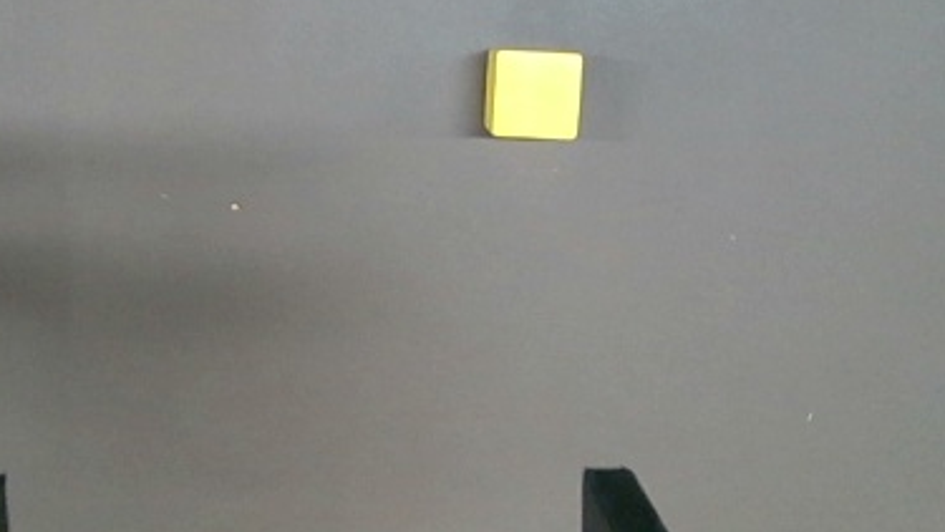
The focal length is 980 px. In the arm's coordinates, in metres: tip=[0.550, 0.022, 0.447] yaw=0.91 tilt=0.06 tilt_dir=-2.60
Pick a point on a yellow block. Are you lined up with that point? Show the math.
Yellow block: at (532, 86)
Spot straight below the gripper: (375, 160)
Error right in the picture ≈ 0.092 m
Error up in the picture ≈ 0.048 m
Picture right, in the arm's axes = (cos(yaw), sin(yaw)) = (cos(0.91), sin(0.91)) = (0.614, 0.790)
Picture up, in the arm's axes = (-sin(yaw), cos(yaw)) = (-0.790, 0.614)
Move = error right × picture right + error up × picture up = 0.092 × (0.614, 0.790) + 0.048 × (-0.790, 0.614) = (0.019, 0.102) m
Goal = tip + move = (0.550, 0.022) + (0.019, 0.102) = (0.569, 0.124) m
Length of the move = √(0.019² + 0.102²) = 0.104 m
Lined up (within 0.02 m)? 0.104 ≥ 0.02, so no
